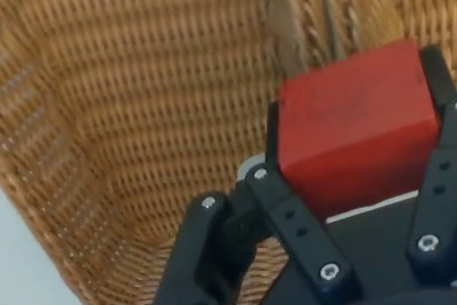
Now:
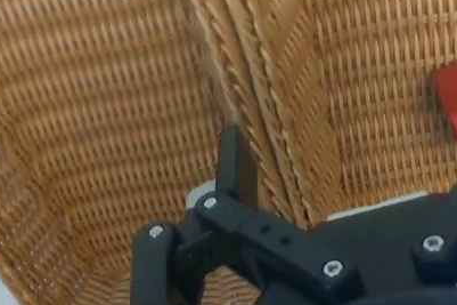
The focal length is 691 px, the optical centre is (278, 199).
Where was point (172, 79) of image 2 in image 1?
[234, 38]
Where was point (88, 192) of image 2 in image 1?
[133, 155]
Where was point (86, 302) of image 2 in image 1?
[126, 270]
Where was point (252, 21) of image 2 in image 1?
out of view
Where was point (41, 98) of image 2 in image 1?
[90, 54]
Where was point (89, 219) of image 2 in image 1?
[132, 184]
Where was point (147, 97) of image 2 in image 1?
[205, 57]
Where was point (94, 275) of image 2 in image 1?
[134, 242]
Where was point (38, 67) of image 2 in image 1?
[88, 20]
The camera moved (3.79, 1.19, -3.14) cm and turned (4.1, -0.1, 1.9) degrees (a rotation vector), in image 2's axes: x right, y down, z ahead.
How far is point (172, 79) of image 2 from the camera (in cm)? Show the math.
In image 1: (234, 38)
Lens distortion: small
Without the rotation = (234, 38) rotated by (-4.1, 0.1, -1.9) degrees = (231, 91)
Disparity in x = 231 - 172 = 59 px
Pixels from centre = 231 - 278 = -47 px
Depth = (focal length · move right - pixels from centre · move ahead) / disparity = (691 · 3.79 - (-47) · (-3.14)) / 59 = (2618.89 - 147.58) / 59 = 2471.31 / 59 = 41.9 cm
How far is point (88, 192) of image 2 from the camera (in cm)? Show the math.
In image 1: (133, 155)
Lens distortion: small
Without the rotation = (133, 155) rotated by (-4.1, 0.1, -1.9) degrees = (134, 209)
Disparity in x = 134 - 88 = 46 px
Pixels from centre = 134 - 278 = -144 px
Depth = (focal length · move right - pixels from centre · move ahead) / disparity = (691 · 3.79 - (-144) · (-3.14)) / 46 = (2618.89 - 452.16) / 46 = 2166.73 / 46 = 47.1 cm
